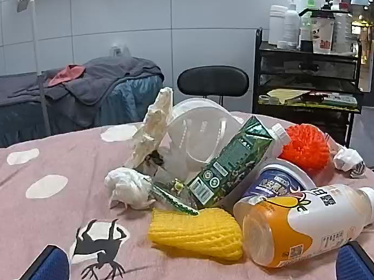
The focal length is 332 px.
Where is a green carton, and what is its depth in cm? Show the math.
Location: (231, 161)
Opposite edges: (217, 156), (242, 180)
Size in pixels = √((242 - 217)² + (180 - 156)²) = 35 px
Actual size ≈ 4.1 cm
Depth = focal length × actual size / size in pixels = 332 × 4.1 / 35 = 38.9 cm
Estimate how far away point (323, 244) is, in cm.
26.3
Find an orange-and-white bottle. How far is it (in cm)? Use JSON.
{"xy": [303, 226], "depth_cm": 25.4}
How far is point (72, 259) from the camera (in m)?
0.287
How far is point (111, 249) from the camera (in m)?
0.290
